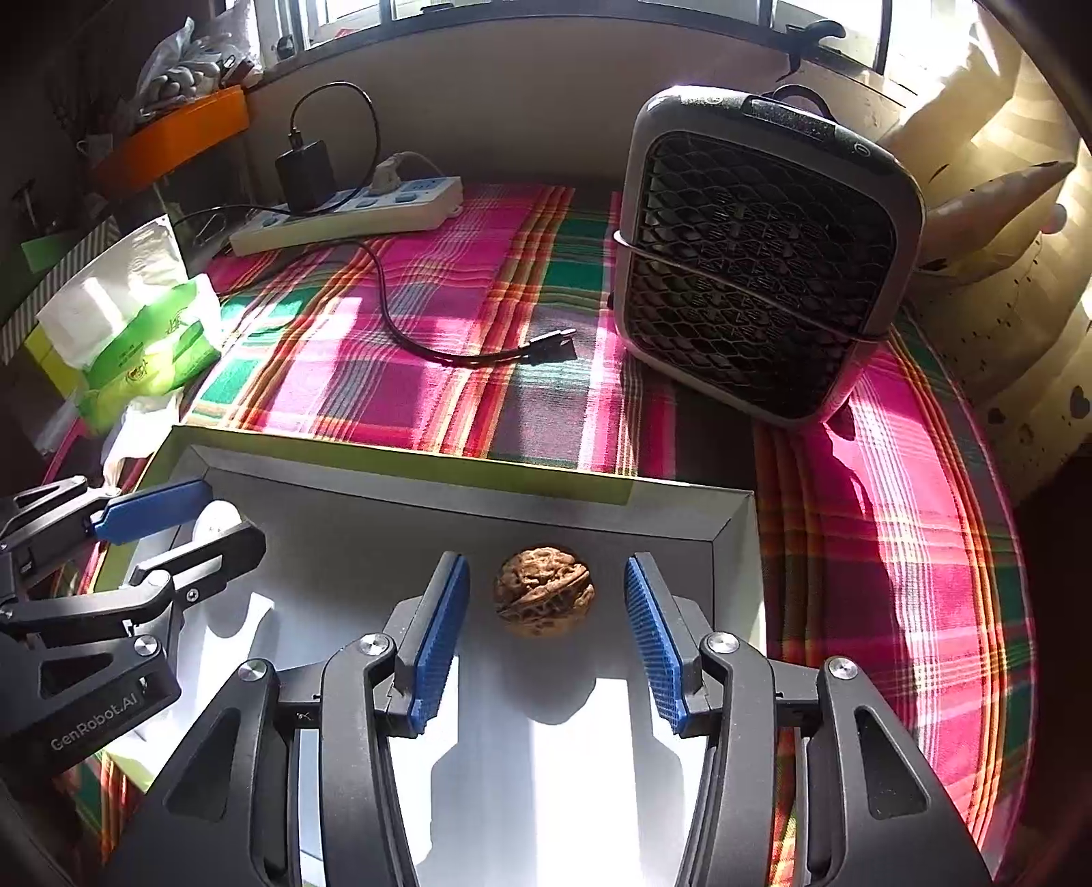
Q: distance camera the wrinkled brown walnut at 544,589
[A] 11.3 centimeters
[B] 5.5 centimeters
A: A
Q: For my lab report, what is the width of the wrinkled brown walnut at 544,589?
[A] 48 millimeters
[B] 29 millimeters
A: B
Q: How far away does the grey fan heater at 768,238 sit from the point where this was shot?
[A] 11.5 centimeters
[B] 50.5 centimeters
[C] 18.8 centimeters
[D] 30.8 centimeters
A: A
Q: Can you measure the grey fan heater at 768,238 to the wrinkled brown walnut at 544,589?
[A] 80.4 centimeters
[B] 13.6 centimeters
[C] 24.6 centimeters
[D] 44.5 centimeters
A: B
